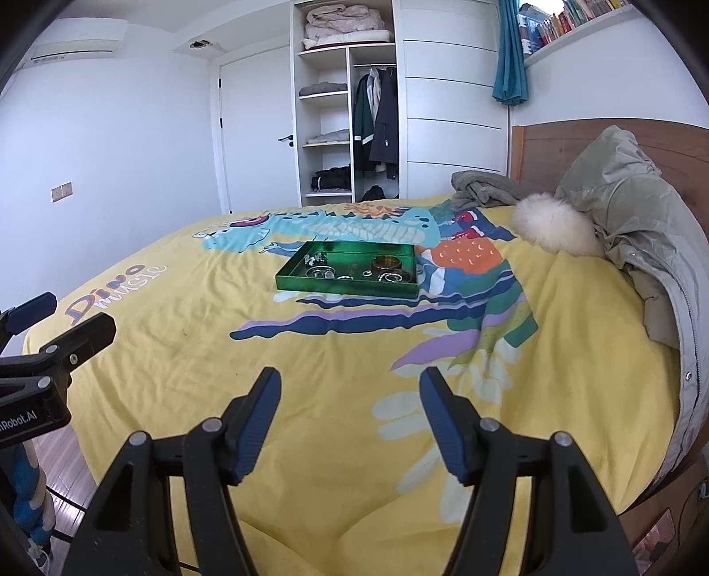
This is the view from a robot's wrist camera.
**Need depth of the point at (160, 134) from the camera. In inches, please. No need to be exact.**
61 in

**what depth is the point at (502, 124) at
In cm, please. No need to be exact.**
129 cm

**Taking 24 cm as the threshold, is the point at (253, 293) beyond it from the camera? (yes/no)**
Yes

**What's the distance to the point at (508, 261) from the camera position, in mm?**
499 mm

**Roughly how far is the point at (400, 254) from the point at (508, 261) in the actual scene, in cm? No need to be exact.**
30 cm

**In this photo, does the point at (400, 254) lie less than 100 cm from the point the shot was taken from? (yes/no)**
Yes

